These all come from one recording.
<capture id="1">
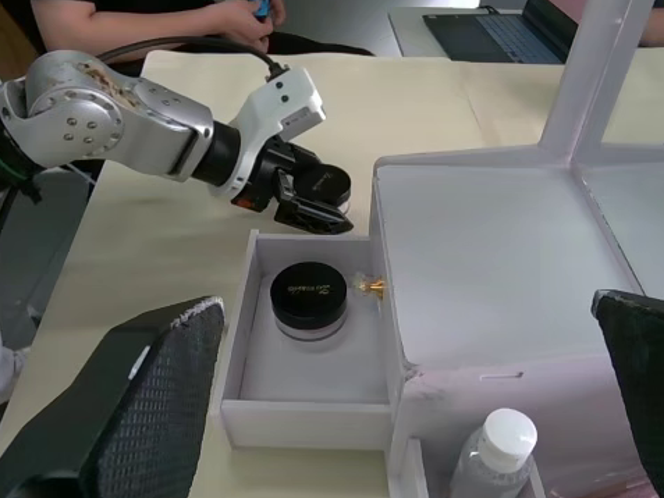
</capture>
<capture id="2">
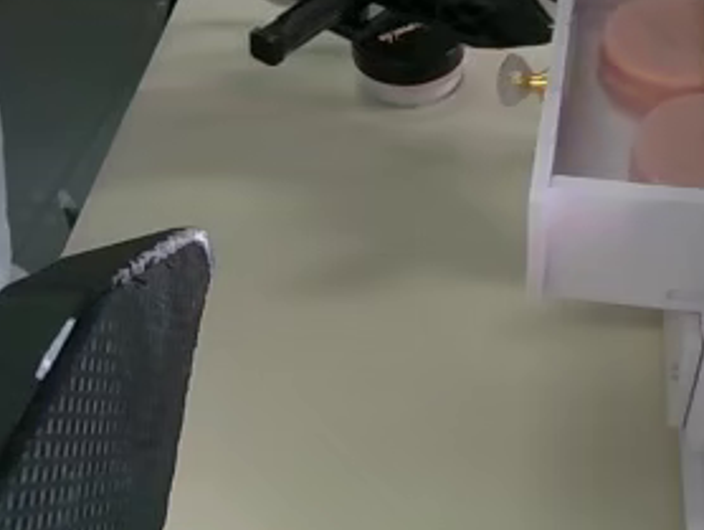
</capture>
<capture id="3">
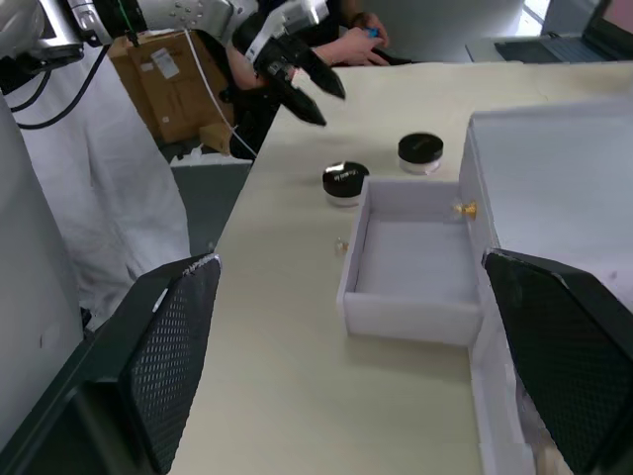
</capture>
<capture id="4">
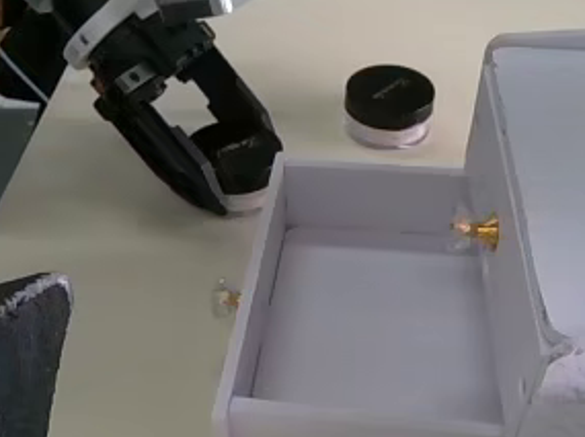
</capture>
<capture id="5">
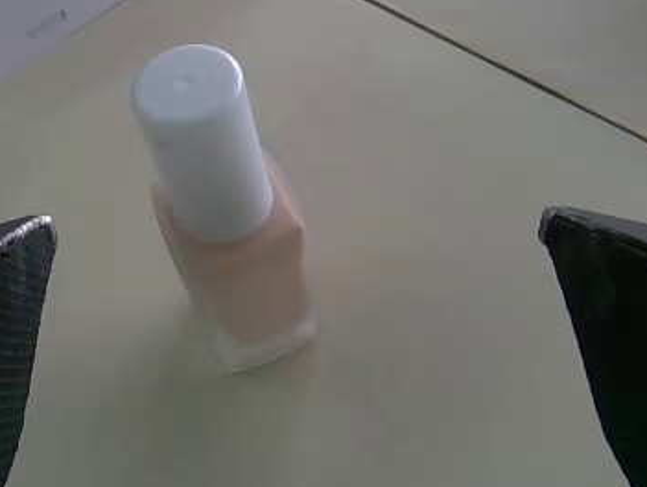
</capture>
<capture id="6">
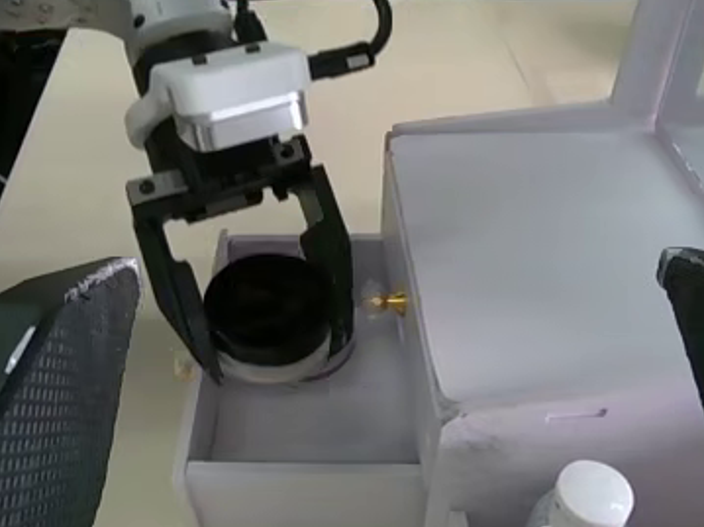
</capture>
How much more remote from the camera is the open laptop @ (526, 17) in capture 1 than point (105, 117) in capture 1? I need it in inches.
33in
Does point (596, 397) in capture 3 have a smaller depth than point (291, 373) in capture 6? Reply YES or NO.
YES
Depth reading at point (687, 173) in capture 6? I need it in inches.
14in
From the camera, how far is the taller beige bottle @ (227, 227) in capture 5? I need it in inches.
7in
